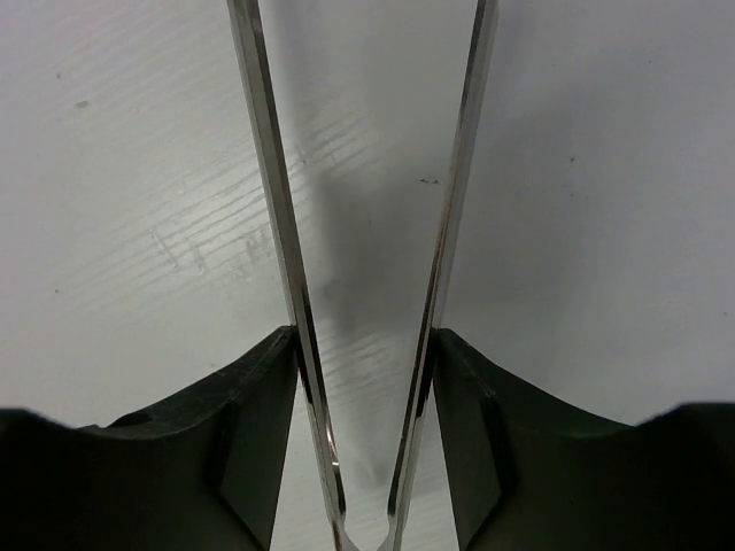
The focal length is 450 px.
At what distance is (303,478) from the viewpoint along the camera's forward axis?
0.622ft

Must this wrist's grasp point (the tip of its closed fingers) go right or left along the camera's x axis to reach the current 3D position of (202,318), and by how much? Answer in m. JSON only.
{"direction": "left", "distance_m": 0.061}

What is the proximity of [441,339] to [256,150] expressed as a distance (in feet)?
0.283

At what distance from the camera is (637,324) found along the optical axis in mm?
162

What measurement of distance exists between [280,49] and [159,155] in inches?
2.14

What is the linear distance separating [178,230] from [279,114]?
55 mm

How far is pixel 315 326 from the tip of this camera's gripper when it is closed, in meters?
0.027

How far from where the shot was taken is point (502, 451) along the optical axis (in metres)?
0.069

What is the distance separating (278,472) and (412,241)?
0.084 m

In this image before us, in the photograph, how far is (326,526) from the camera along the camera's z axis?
19.6 cm

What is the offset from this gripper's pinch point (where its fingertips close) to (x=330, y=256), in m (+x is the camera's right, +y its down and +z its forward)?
(-0.012, -0.027, 0.012)

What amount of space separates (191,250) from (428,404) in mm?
107

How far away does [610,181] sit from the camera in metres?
0.148

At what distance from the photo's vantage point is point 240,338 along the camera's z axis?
0.564 ft

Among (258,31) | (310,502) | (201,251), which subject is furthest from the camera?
(310,502)

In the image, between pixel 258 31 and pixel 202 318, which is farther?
pixel 202 318

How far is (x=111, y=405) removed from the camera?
183 mm

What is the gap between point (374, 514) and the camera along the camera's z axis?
19.3cm

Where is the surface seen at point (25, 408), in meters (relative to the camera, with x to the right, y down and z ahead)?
(-0.140, 0.056, 0.186)

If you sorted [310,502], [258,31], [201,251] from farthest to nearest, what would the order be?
[310,502] → [201,251] → [258,31]

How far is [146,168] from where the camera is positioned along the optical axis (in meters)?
0.155

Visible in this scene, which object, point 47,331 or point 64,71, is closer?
point 64,71

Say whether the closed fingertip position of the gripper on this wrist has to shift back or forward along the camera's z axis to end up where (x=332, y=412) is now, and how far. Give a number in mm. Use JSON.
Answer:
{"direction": "forward", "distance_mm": 30}

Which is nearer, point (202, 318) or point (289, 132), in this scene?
point (289, 132)

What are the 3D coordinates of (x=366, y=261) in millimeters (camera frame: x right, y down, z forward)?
(1, -4, 160)

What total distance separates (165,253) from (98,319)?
40 mm

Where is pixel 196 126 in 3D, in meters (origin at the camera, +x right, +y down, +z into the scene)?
(-0.055, -0.049, 0.150)
